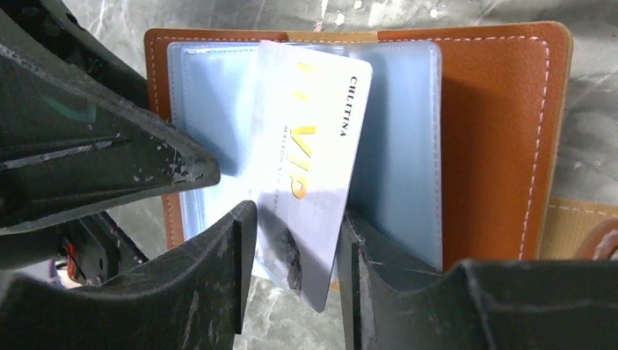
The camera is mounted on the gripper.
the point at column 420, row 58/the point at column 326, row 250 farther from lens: The point at column 326, row 250.
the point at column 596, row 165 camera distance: 100 millimeters.
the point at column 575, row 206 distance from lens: 103 millimeters.
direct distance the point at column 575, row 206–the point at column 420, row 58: 59 millimeters.
